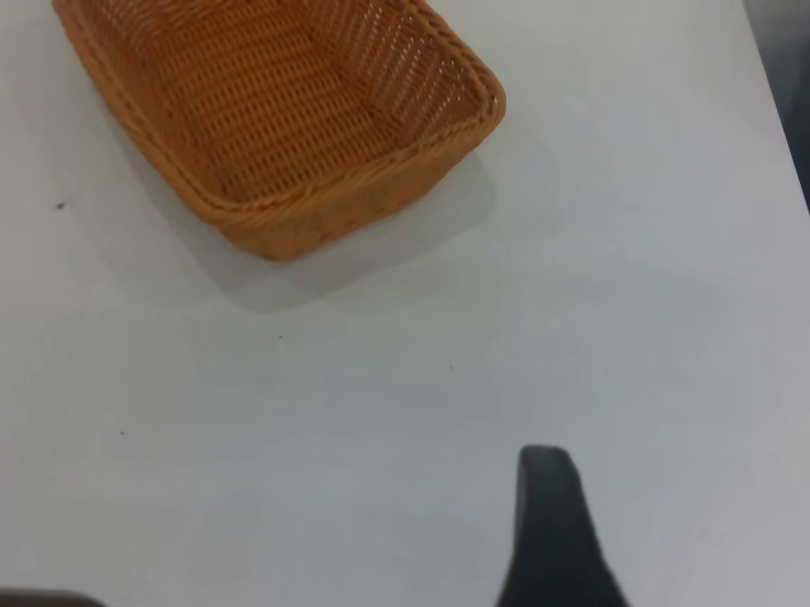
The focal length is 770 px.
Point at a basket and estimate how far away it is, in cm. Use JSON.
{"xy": [296, 119], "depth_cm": 53.8}
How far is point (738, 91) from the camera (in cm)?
58.6
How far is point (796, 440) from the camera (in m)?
0.448
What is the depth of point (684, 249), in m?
0.512
